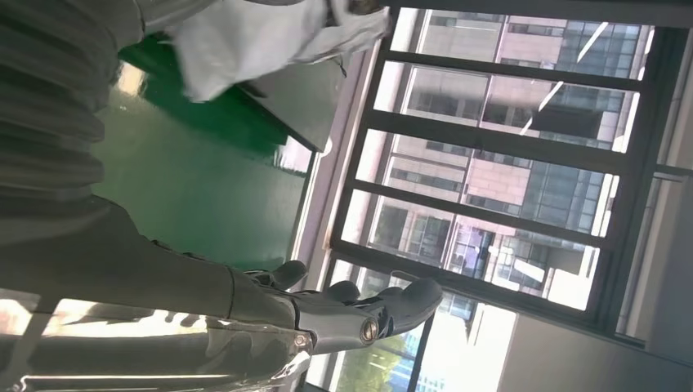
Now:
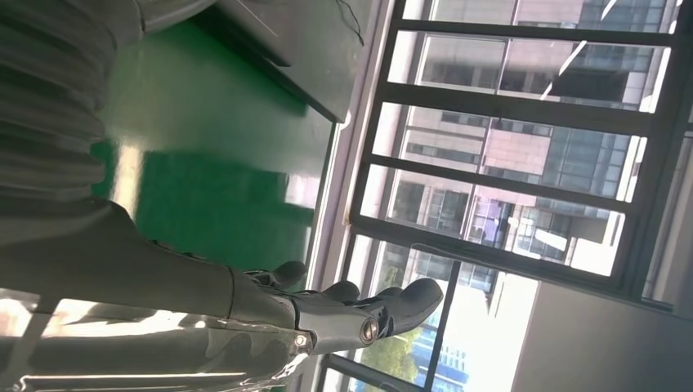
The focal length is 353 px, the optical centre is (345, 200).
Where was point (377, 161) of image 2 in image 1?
[360, 186]
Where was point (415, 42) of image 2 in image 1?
[402, 72]
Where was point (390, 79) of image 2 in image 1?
[376, 107]
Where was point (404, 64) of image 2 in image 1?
[390, 92]
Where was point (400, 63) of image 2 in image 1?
[387, 91]
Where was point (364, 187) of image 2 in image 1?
[346, 212]
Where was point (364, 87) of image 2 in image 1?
[349, 114]
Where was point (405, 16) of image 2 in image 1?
[393, 48]
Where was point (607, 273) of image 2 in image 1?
[582, 307]
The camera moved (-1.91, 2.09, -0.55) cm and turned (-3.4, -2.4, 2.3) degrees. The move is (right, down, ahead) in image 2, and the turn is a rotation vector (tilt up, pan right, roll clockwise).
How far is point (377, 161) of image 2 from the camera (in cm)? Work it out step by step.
In image 1: (360, 186)
Lens distortion: small
Corrected for the turn = (360, 186) rotated by (3.4, 2.4, -2.3) degrees = (374, 164)
Parallax in x = 374 - 377 = -3 px, too small to triangulate
Depth by eye: about 256.7 cm
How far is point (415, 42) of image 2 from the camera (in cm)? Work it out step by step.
In image 1: (402, 72)
Lens distortion: small
Corrected for the turn = (402, 72) rotated by (3.4, 2.4, -2.3) degrees = (413, 44)
Parallax in x = 413 - 415 = -2 px, too small to triangulate
Depth by eye: about 251.1 cm
